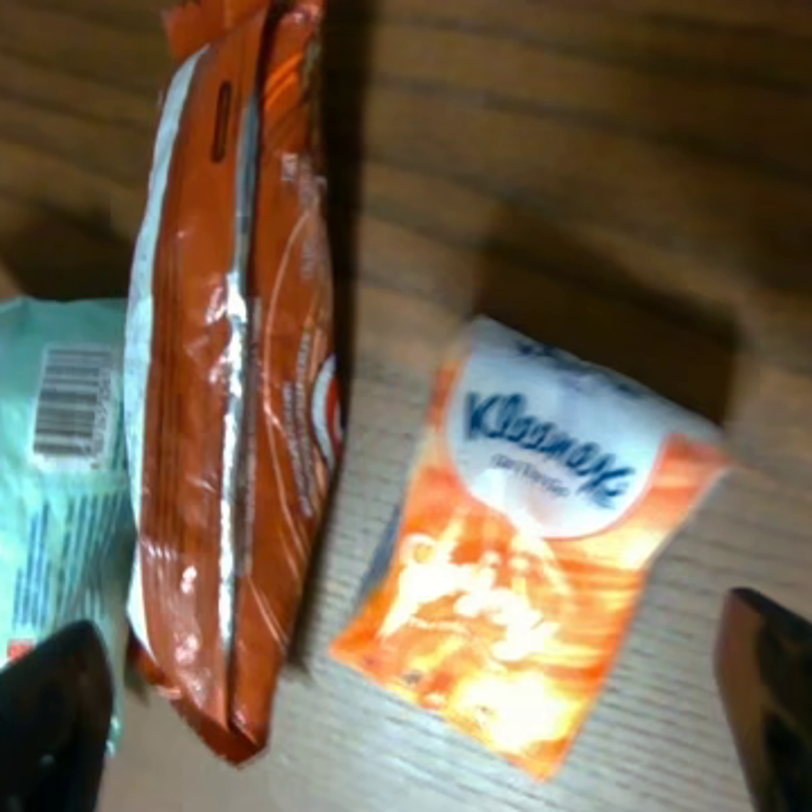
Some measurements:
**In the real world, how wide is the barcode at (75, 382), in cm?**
Approximately 1.5 centimeters

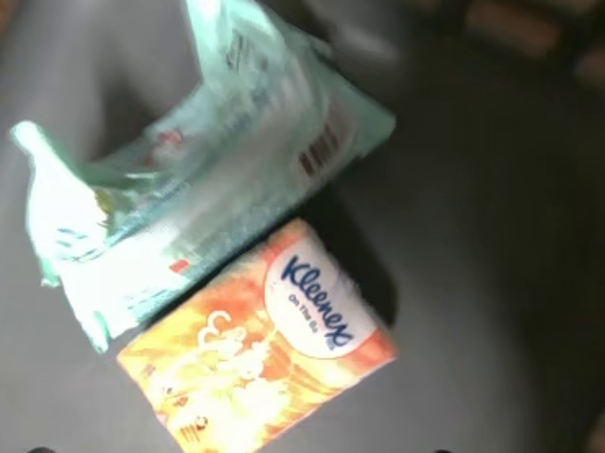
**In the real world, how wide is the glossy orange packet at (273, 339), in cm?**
Approximately 4.9 centimeters

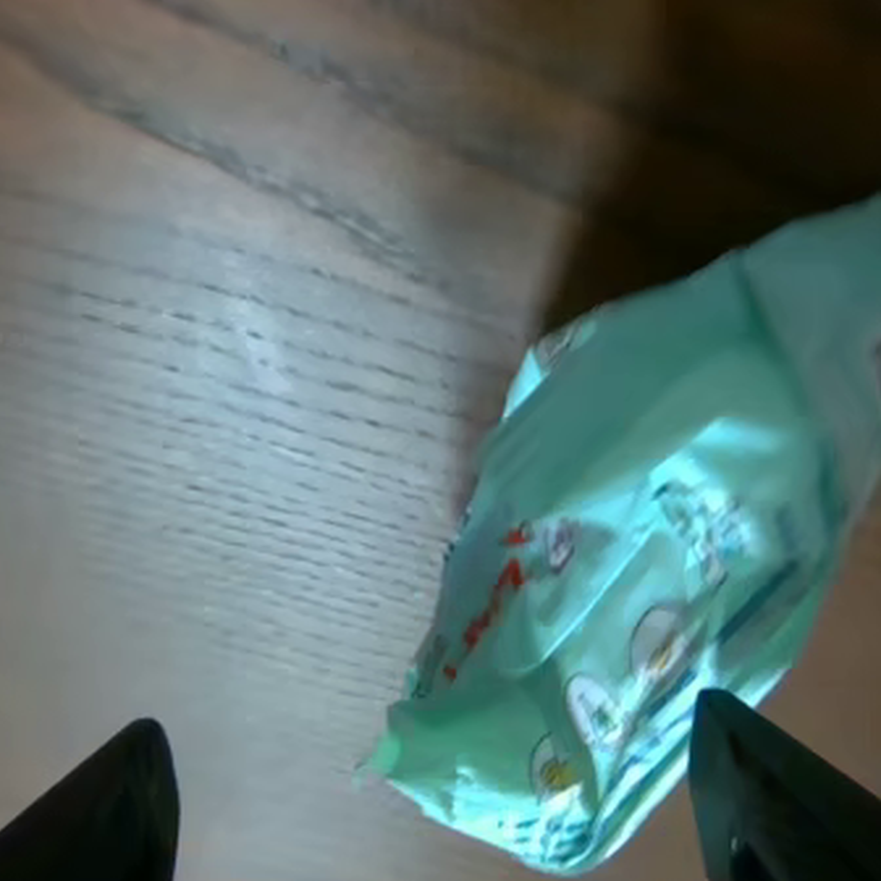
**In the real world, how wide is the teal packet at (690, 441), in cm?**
Approximately 4.9 centimeters

